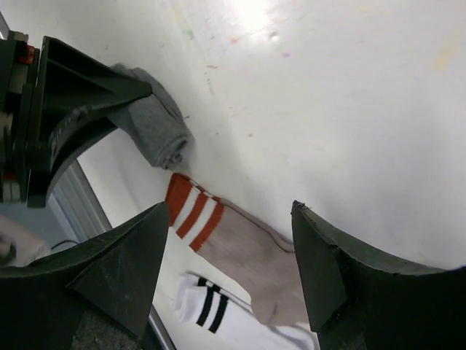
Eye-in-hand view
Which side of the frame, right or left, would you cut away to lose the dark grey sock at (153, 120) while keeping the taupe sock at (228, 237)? left
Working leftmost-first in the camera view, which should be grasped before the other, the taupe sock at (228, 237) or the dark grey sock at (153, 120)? the dark grey sock
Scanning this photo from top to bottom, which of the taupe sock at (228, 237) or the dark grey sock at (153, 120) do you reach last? the taupe sock
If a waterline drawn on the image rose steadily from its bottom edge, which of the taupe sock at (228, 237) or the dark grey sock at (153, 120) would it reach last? the dark grey sock
